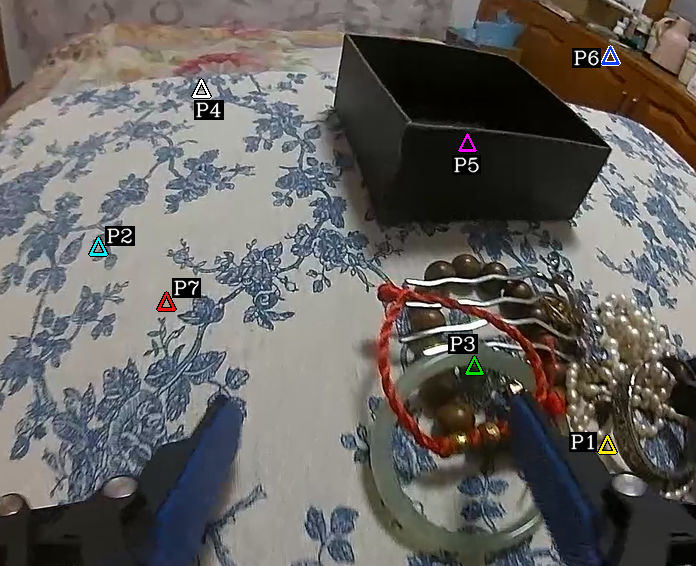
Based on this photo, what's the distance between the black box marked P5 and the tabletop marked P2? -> 0.176 meters
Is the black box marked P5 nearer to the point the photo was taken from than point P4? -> yes
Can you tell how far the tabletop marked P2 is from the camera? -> 0.177 meters
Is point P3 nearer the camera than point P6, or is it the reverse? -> point P3
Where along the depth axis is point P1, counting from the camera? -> 0.145 meters
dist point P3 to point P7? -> 0.122 meters
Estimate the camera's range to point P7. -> 0.164 meters
